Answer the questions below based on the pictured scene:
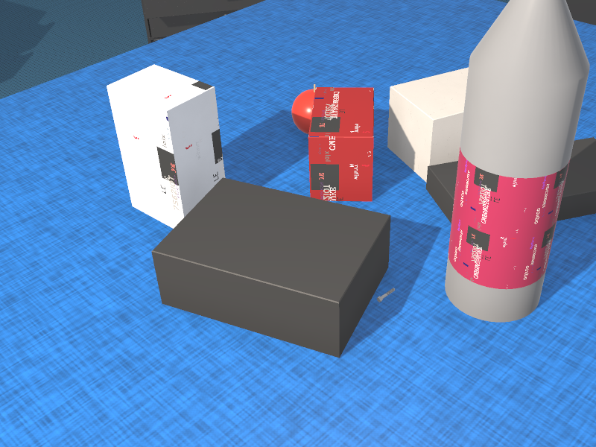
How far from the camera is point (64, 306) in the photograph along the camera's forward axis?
693 mm

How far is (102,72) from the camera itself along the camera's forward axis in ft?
3.677

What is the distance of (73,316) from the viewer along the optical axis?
0.681 m

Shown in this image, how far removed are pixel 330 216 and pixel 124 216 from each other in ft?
0.847

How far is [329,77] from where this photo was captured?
1075 mm

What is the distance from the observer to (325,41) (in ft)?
3.891

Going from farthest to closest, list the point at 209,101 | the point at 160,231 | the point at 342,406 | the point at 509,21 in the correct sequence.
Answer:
the point at 160,231 > the point at 209,101 > the point at 342,406 > the point at 509,21

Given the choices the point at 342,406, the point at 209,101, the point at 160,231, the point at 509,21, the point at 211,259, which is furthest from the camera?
the point at 160,231

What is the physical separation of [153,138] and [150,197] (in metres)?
0.087

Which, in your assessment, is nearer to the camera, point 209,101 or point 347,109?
point 209,101

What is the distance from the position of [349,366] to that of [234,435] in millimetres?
116

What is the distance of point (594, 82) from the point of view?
103.0cm

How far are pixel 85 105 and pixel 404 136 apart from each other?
469mm

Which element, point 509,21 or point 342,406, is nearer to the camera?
point 509,21

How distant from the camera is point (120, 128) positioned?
75.7cm

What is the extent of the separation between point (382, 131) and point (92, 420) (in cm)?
53.0

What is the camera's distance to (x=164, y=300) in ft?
2.248

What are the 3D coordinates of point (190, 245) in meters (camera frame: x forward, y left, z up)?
(0.655, 0.098, -0.020)

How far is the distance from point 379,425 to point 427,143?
0.359m

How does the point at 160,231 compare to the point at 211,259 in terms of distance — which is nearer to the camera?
the point at 211,259

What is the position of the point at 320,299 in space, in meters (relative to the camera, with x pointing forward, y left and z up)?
(0.593, -0.019, -0.062)

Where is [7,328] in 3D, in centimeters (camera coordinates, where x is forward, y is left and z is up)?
(67.1, 27.0, -9.8)

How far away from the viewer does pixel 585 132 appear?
36.17 inches
